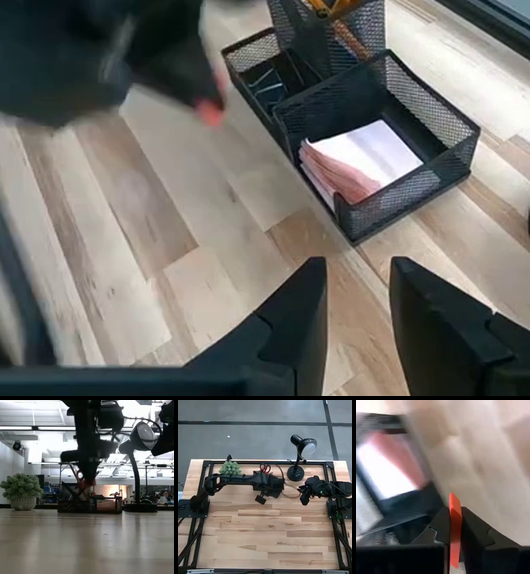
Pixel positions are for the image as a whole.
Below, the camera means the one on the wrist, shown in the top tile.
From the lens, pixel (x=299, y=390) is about 2.4 inches away.
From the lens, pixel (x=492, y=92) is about 13.9 inches away.
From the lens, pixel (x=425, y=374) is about 3.0 inches away.
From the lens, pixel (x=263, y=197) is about 13.6 inches away.
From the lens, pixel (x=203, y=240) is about 13.2 inches away.
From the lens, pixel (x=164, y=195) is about 14.4 inches away.
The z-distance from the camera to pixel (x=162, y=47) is 7.9 inches.
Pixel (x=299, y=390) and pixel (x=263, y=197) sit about 11.2 inches from each other.
